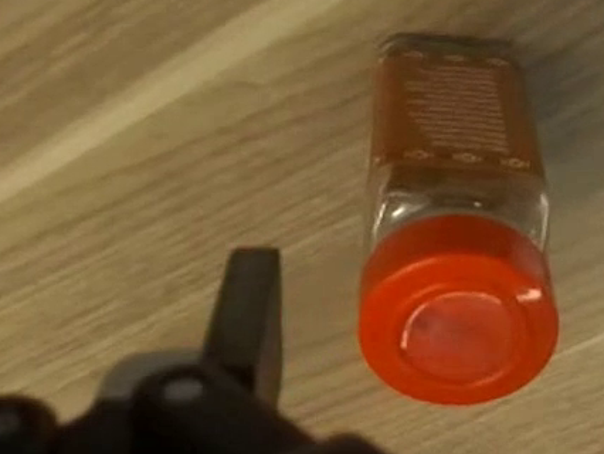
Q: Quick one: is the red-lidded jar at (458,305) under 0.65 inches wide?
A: no
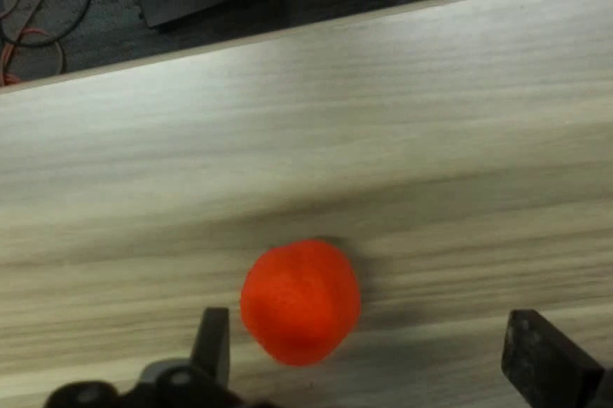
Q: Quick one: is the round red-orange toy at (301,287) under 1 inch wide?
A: no
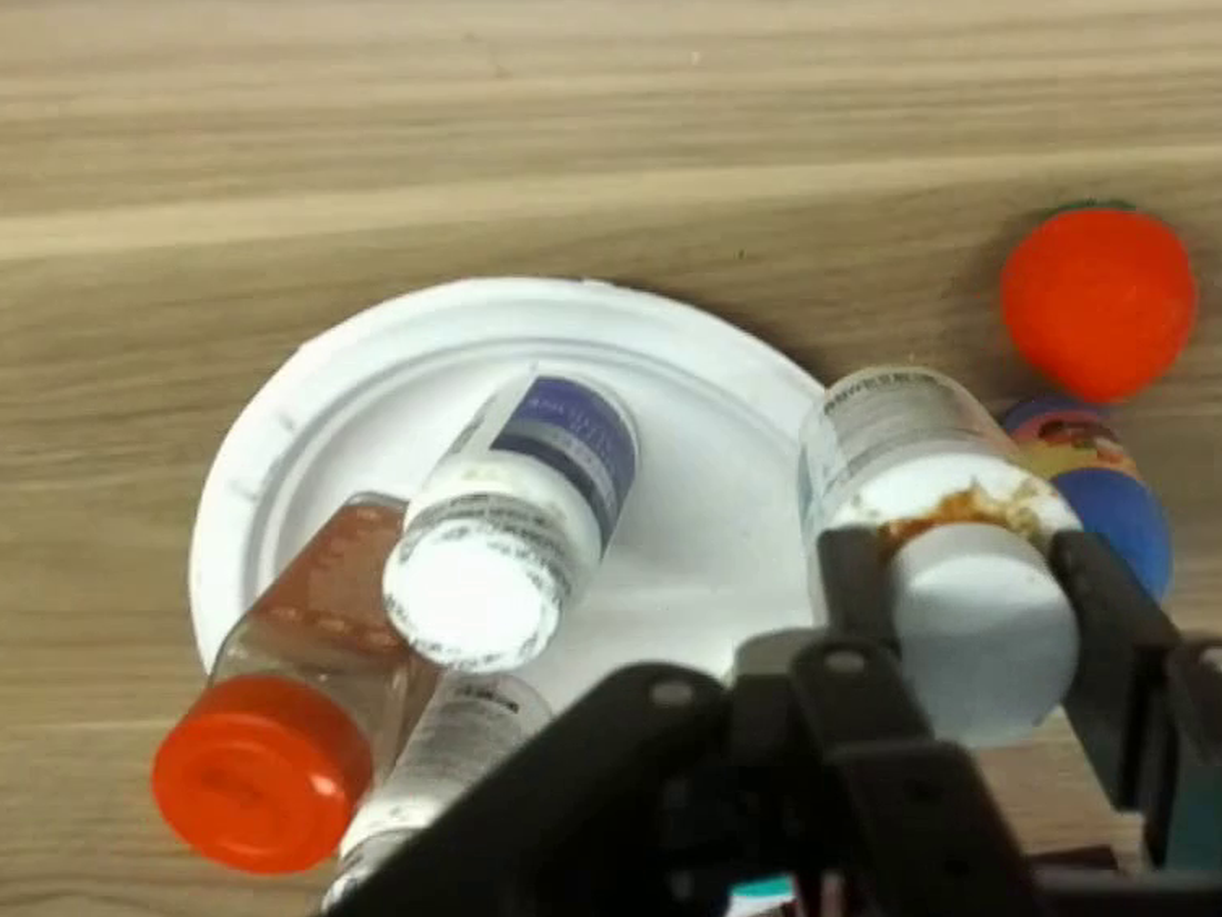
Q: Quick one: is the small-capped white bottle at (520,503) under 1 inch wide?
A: no
